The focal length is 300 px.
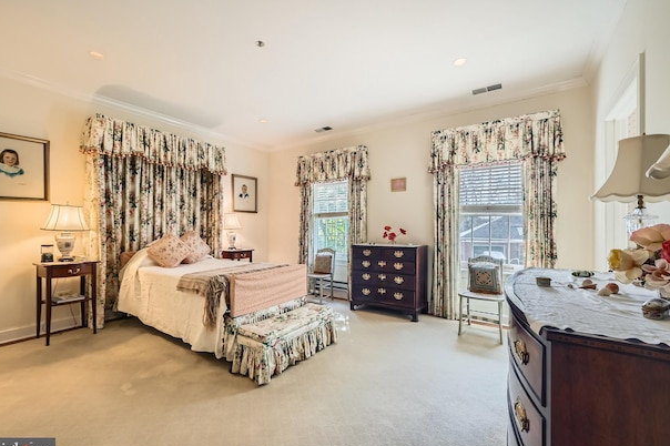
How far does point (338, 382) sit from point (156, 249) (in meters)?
2.79

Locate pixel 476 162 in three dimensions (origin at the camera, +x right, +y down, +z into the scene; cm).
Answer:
(183, -78, 385)

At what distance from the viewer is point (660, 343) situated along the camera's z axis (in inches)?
27.2

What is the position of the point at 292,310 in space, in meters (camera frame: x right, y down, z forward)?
(-0.46, 0.94, 3.19)

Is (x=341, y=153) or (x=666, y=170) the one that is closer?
(x=666, y=170)

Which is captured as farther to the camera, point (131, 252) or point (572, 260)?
point (131, 252)

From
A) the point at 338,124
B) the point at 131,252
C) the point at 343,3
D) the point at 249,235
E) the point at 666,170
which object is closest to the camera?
the point at 666,170

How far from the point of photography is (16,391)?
2.23m

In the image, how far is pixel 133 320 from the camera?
13.0 ft

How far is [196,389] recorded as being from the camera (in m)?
2.28

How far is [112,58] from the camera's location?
2905 millimetres

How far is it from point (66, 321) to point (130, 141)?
233 cm

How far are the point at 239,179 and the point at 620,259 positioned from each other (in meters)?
5.35

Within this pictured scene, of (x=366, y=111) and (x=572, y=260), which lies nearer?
(x=572, y=260)

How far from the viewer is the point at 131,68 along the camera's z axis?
10.1 feet

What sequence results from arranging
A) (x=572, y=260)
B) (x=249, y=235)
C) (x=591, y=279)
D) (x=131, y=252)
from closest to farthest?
1. (x=591, y=279)
2. (x=572, y=260)
3. (x=131, y=252)
4. (x=249, y=235)

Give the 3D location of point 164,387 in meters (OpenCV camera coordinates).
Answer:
(-1.33, 1.29, 2.31)

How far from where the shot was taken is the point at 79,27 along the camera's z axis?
2450 mm

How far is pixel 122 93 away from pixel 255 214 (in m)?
2.82

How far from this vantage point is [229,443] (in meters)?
1.73

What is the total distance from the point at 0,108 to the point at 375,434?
4694mm

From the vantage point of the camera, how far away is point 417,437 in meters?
1.78

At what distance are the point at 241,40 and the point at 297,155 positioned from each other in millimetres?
3149
